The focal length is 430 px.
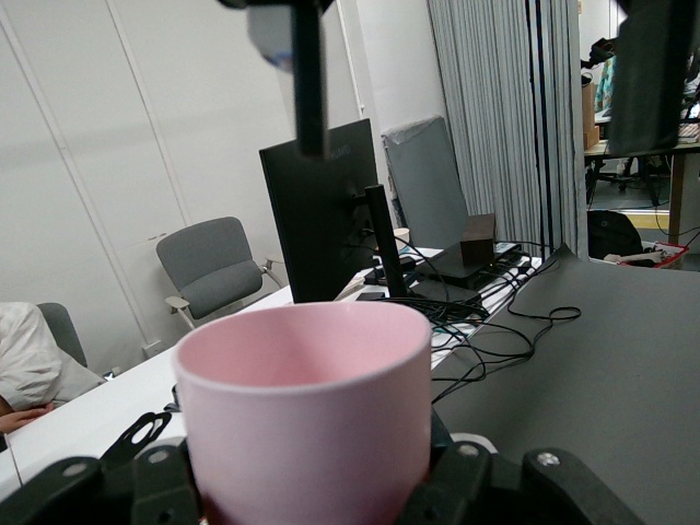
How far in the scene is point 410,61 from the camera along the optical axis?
224.6 cm

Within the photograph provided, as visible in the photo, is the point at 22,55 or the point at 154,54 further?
the point at 154,54

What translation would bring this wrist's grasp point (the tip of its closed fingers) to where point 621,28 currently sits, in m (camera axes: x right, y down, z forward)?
(0.132, -0.170, 0.026)

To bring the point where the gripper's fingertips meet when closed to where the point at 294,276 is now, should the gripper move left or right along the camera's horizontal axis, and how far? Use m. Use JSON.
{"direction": "left", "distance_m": 0.092}

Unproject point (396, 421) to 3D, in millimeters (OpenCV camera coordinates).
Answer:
(10, 35, 97)

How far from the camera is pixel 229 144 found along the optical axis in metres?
2.370

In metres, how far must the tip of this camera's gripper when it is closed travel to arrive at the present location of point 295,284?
0.589

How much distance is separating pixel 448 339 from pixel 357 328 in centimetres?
77.3

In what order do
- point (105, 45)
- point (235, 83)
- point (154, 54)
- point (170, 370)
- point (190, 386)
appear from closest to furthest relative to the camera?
point (190, 386) → point (170, 370) → point (105, 45) → point (154, 54) → point (235, 83)

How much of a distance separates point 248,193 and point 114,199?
71.7 centimetres

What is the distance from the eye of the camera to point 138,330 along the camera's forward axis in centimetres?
214.9

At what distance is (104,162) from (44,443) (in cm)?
148.9

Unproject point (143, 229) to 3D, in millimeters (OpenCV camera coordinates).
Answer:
(-1052, -191, 2116)

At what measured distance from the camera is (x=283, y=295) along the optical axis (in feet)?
4.434

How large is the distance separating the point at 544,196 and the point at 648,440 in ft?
2.452

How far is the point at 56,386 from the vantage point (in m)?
1.266

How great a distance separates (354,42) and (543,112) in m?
1.268

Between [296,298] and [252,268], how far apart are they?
60.65 inches

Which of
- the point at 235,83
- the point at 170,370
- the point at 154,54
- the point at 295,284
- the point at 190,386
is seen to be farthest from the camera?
the point at 235,83

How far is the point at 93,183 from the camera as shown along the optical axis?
194.4 cm

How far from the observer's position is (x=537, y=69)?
1065mm

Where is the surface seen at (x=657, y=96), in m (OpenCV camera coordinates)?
(0.131, -0.073, 0.180)

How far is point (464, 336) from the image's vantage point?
886 millimetres

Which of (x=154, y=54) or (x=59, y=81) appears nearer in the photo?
(x=59, y=81)

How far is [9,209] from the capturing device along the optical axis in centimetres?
174.9

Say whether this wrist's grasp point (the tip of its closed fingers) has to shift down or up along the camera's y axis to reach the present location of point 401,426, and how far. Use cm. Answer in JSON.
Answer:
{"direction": "up", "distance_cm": 2.5}

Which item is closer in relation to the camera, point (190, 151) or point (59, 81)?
point (59, 81)
